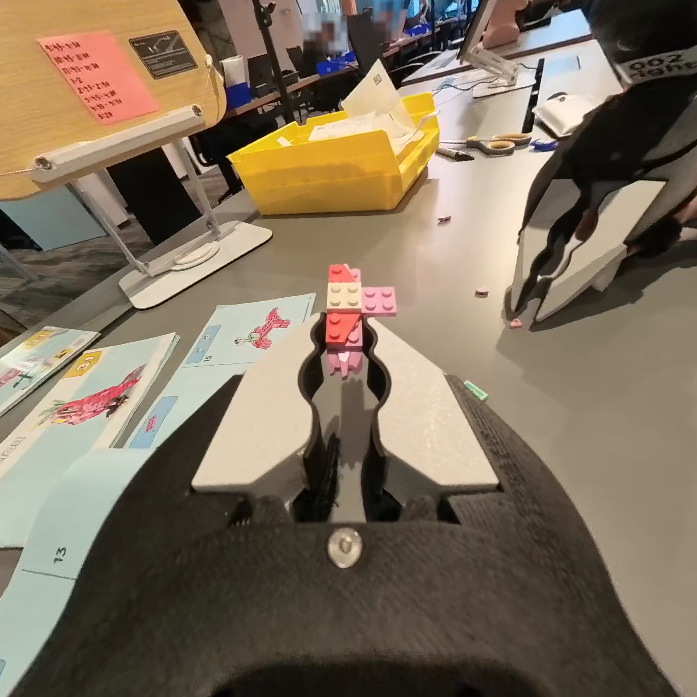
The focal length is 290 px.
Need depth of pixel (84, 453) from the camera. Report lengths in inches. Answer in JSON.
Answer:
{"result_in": 9.2}
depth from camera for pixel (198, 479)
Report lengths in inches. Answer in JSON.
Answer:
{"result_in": 2.5}
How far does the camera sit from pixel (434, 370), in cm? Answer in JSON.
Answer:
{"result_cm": 9.8}
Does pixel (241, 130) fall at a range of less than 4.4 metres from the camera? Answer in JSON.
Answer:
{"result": true}
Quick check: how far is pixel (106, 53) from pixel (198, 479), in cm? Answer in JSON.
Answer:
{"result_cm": 51.6}
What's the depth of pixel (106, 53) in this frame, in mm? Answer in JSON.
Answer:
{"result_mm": 334}
